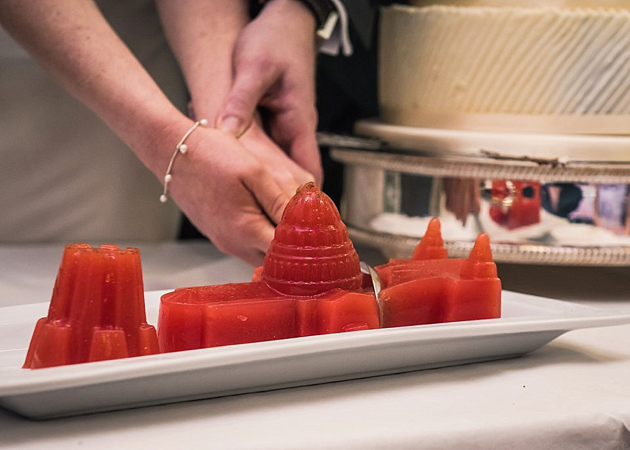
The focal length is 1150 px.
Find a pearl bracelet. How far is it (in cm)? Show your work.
Position in the image: (177, 151)
Opposite edges: (159, 200), (201, 119)
Apparent size = √((201 − 159)² + (200 − 119)²) = 91 px
Physical size ≈ 7.0 cm
Depth = focal length × physical size ÷ apparent size = 1150 × 7.0 ÷ 91 = 88.5 cm
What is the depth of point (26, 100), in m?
1.152
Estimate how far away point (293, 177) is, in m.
0.916
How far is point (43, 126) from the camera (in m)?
1.166
